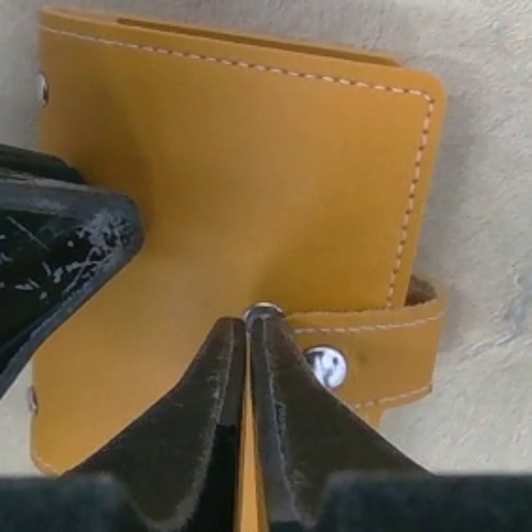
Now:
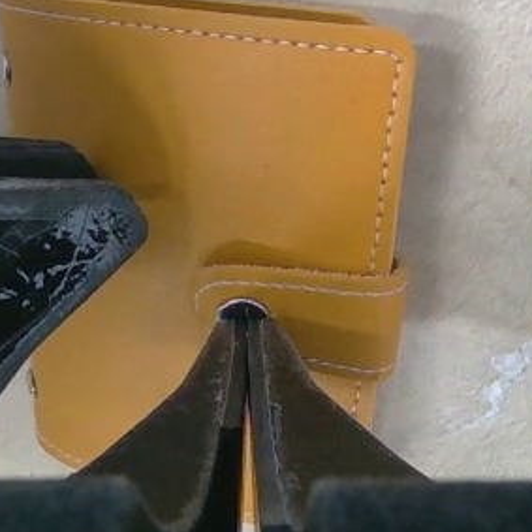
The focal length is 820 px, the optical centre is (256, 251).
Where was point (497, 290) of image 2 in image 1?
[522, 206]
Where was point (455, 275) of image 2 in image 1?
[482, 193]
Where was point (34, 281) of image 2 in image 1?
moved
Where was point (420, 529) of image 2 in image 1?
on the gripper
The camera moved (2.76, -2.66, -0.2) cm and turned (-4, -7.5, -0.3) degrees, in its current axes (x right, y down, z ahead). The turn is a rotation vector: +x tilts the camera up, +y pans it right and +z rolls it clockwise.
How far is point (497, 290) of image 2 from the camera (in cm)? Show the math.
In image 1: (522, 206)
Lens distortion: small
Corrected for the turn = (522, 206) rotated by (4, 7.5, 0.3) degrees = (649, 146)
Disparity in x = 649 - 497 = 152 px
Pixels from centre = 649 - 256 = 393 px
Depth = (focal length · move right - pixels from centre · move ahead) / disparity = (820 · 2.76 - 393 · (-0.2)) / 152 = (2263.2 - (-78.6)) / 152 = 2341.8 / 152 = 15.4 cm
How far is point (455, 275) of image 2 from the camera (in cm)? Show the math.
In image 1: (482, 193)
Lens distortion: small
Corrected for the turn = (482, 193) rotated by (4, 7.5, 0.3) degrees = (605, 132)
Disparity in x = 605 - 455 = 150 px
Pixels from centre = 605 - 256 = 349 px
Depth = (focal length · move right - pixels from centre · move ahead) / disparity = (820 · 2.76 - 349 · (-0.2)) / 150 = (2263.2 - (-69.8)) / 150 = 2333 / 150 = 15.6 cm
